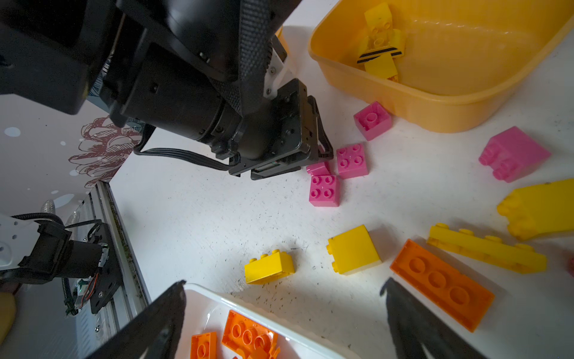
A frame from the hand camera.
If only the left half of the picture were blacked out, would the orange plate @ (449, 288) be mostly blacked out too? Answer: no
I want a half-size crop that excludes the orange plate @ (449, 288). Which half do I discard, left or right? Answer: right
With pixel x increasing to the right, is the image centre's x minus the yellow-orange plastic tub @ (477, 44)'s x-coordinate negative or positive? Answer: negative
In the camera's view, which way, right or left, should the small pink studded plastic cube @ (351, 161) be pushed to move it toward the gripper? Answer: left
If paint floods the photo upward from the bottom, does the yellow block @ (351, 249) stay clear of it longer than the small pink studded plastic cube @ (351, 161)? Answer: no
